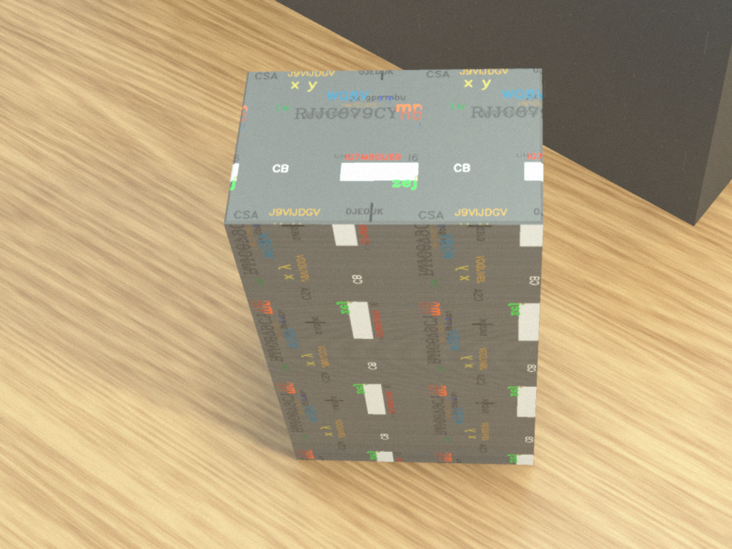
Give me the range from the camera to the box located at (394, 258).
Options: 40.0 centimeters | 67.6 centimeters
40.0 centimeters
Give me the range from the camera to the spot at pixel (547, 292).
Options: 82.5 centimeters | 56.2 centimeters
56.2 centimeters
Give me the range from the camera to the spot at pixel (680, 87).
Options: 194.3 centimeters | 51.4 centimeters | 377.6 centimeters | 99.9 centimeters
51.4 centimeters
Give me the range from the camera to the spot at pixel (330, 239).
Options: 39.4 centimeters | 21.8 centimeters | 71.5 centimeters
39.4 centimeters
Give me the range from the camera to the spot at pixel (543, 363).
Options: 54.3 centimeters | 114.3 centimeters
54.3 centimeters
Give me the range from the camera to the spot at pixel (293, 412).
Options: 73.9 centimeters | 49.2 centimeters | 21.9 centimeters | 32.8 centimeters
49.2 centimeters
Quick one: depth of the spot at pixel (259, 362)?
Options: 26.8 centimeters | 55.6 centimeters | 80.1 centimeters | 38.6 centimeters
55.6 centimeters
How far into the scene is the spot at pixel (675, 344), counting from the camera?
Options: 37.0 centimeters | 54.3 centimeters
54.3 centimeters
